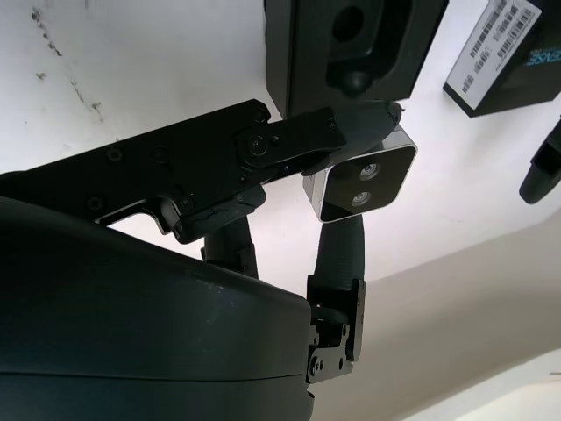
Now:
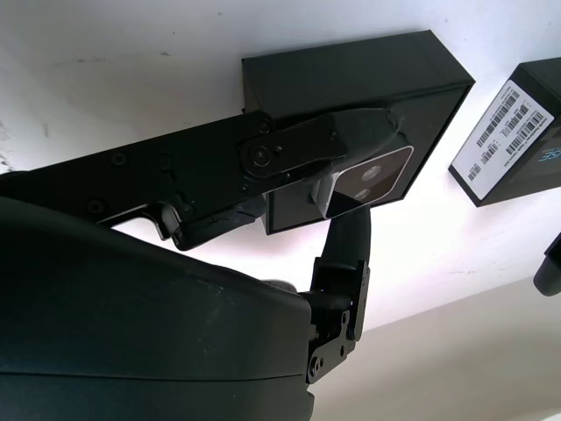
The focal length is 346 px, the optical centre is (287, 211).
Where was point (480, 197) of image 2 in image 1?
[474, 107]
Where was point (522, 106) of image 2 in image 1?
[513, 7]
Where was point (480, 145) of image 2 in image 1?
[473, 55]
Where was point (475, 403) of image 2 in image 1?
[465, 352]
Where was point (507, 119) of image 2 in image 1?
[499, 23]
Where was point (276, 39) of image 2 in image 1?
out of view
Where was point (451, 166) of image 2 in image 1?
[446, 83]
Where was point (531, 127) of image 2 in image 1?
[520, 26]
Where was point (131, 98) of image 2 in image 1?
out of view
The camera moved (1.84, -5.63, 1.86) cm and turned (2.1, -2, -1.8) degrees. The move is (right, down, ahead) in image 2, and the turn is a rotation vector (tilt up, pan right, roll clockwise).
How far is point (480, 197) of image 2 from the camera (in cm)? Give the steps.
Same point in image 1: (474, 107)
Lens distortion: small
Corrected for the turn = (474, 107) rotated by (-2.1, 2, 1.8) degrees = (491, 125)
Disparity in y = 125 - 197 = -72 px
Pixels from centre = 125 - 211 = -86 px
Depth = (focal length · move down - pixels from centre · move ahead) / disparity = (346 · (-5.63) - (-86) · 1.86) / (-72) = (-1947.98 - (-159.96)) / (-72) = -1788.02 / (-72) = 24.8 cm
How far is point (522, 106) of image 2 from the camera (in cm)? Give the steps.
Same point in image 1: (513, 7)
Lens distortion: small
Corrected for the turn = (513, 7) rotated by (-2.1, 2, 1.8) degrees = (532, 26)
Disparity in y = 26 - 106 = -80 px
Pixels from centre = 26 - 211 = -185 px
Depth = (focal length · move down - pixels from centre · move ahead) / disparity = (346 · (-5.63) - (-185) · 1.86) / (-80) = (-1947.98 - (-344.1)) / (-80) = -1603.88 / (-80) = 20.0 cm
